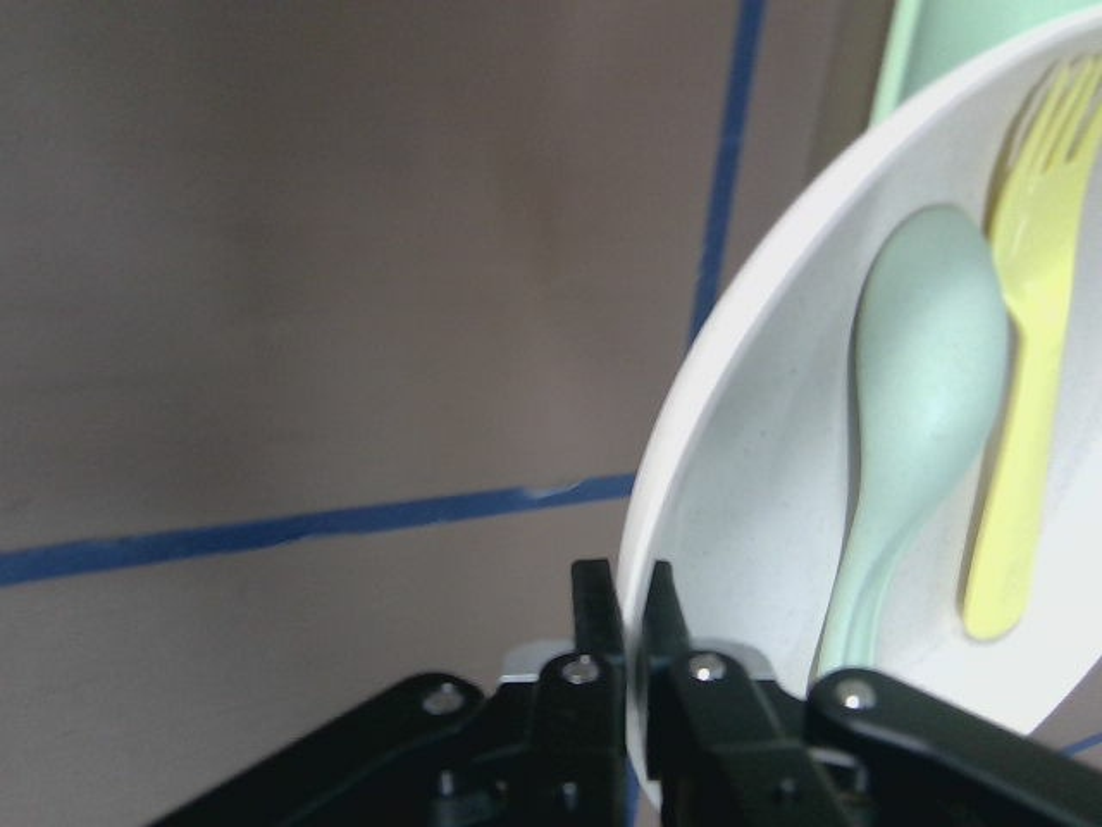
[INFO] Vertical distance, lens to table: 0.239 m
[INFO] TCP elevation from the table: 0.121 m
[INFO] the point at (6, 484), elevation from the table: 0.000 m
